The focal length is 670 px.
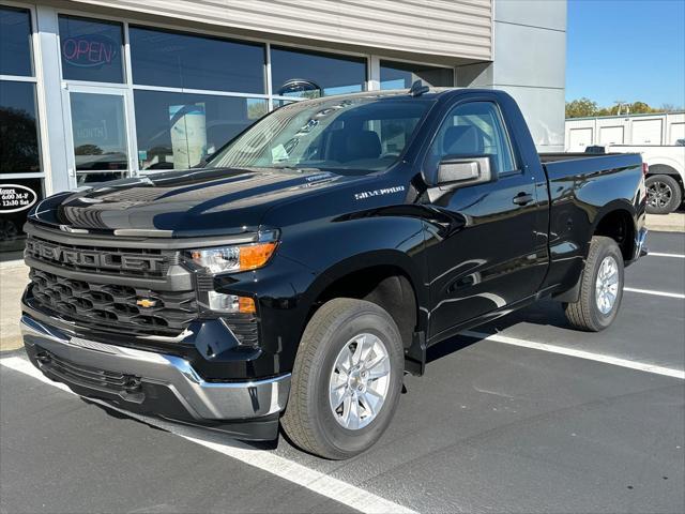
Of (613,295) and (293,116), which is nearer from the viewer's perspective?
(293,116)

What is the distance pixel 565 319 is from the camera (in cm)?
649

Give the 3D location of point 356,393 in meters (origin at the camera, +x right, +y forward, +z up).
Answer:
(0.08, 3.49, -0.71)

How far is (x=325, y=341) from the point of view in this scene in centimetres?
319

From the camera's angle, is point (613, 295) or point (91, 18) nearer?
point (613, 295)

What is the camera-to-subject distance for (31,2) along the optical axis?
30.8 ft

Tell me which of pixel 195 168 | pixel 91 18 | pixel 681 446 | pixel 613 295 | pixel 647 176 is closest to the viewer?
pixel 681 446

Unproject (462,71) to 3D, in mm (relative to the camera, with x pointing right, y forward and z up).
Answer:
(2943, 16422, 4538)

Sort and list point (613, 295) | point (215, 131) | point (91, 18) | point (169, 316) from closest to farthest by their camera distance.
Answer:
1. point (169, 316)
2. point (613, 295)
3. point (91, 18)
4. point (215, 131)

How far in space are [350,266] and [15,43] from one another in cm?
830

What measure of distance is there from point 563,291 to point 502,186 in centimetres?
154

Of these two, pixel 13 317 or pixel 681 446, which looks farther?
pixel 13 317

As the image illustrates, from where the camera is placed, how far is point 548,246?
4.94 m

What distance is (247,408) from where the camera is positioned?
2.93 m

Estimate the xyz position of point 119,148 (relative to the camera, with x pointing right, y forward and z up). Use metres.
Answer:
(-3.53, 10.64, 1.72)

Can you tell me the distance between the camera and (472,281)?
4.18 m

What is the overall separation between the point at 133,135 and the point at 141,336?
8336 millimetres

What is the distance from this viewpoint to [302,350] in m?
3.14

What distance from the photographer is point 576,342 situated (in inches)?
226

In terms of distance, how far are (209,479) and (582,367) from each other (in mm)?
3011

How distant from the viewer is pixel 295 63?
43.5 ft

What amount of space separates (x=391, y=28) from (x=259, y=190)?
37.3 ft

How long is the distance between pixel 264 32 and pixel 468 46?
18.3 ft
